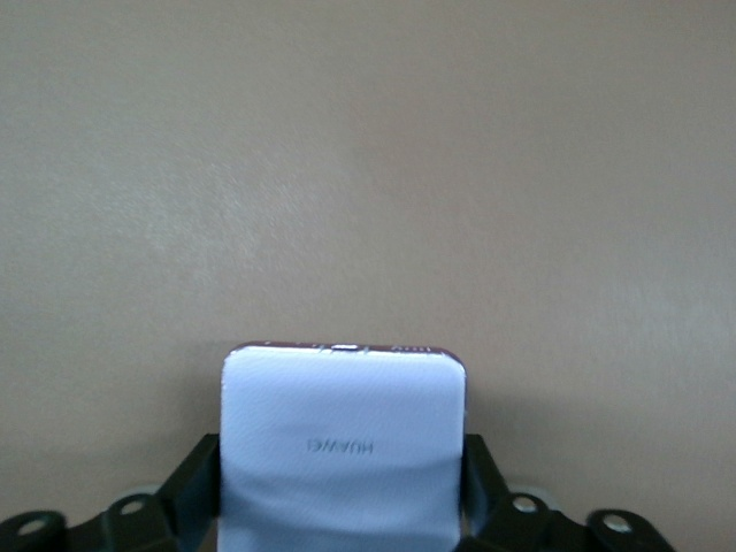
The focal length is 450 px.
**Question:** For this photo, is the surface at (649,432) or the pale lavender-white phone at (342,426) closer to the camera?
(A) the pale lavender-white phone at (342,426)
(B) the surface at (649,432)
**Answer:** A

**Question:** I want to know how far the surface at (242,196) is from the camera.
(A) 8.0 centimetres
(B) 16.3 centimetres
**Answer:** B

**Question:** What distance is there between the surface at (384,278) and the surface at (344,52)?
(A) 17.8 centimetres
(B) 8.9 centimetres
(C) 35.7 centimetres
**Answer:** B

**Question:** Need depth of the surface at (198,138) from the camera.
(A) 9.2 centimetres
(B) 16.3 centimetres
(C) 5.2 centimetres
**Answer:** B

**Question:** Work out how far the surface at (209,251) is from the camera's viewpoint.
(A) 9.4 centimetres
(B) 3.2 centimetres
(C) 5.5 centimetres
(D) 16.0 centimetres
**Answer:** D

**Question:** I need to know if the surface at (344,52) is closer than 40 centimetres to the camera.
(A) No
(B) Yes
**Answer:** B

